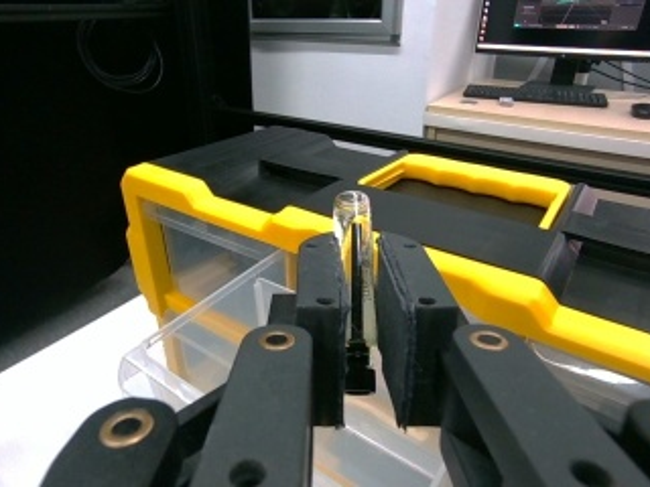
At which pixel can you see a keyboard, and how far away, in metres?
(543,96), 1.445 metres

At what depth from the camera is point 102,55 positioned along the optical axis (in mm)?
1319

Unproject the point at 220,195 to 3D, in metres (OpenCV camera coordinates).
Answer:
(-0.063, -0.029, 0.265)

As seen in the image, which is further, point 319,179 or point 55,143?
point 55,143

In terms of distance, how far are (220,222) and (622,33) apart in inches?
63.58

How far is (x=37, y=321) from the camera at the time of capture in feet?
4.53

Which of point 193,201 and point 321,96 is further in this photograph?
point 321,96

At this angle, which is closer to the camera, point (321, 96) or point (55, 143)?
point (55, 143)

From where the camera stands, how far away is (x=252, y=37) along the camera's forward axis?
1.62 m

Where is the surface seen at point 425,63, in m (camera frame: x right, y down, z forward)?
(0.300, -0.536, 1.315)

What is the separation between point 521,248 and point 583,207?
0.260 feet

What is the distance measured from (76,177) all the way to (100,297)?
43.7 centimetres

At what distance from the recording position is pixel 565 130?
47.44 inches

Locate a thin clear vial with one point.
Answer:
(354, 266)

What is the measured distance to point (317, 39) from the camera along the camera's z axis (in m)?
1.48

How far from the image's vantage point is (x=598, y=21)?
138.6 centimetres

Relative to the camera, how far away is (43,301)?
137.9 centimetres

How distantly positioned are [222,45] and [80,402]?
1.33 m

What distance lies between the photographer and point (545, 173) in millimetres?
1008
